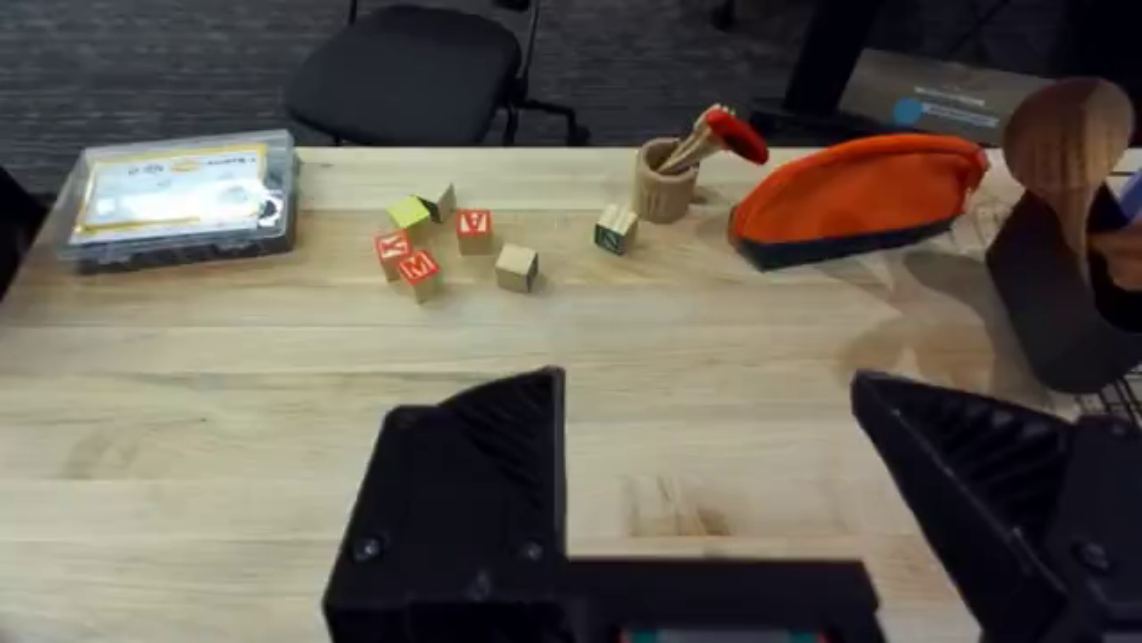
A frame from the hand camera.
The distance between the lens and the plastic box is 24.2 in.
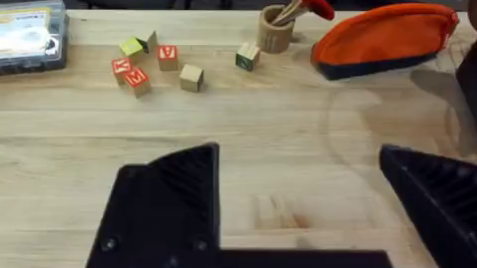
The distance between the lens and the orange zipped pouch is 22.6 in.
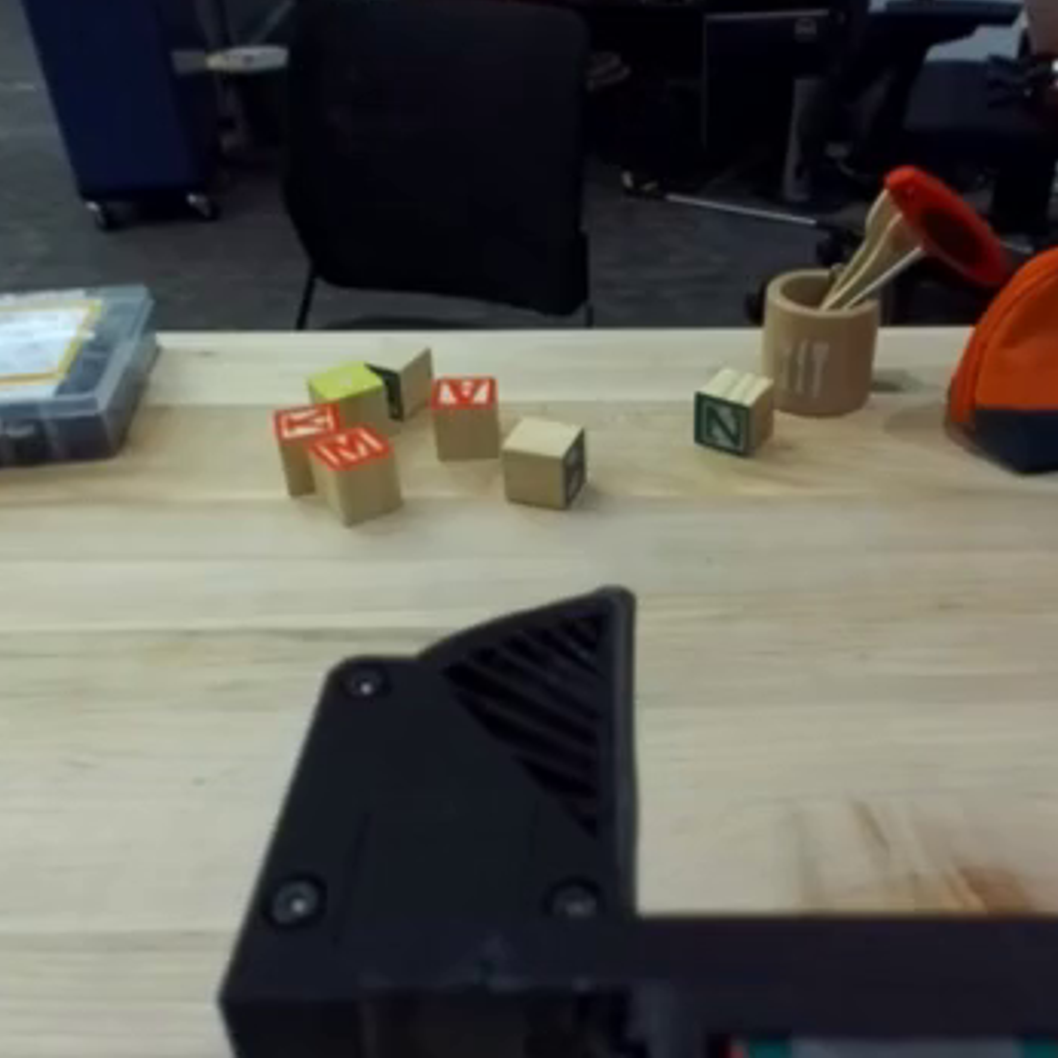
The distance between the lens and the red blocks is 20.0 in.
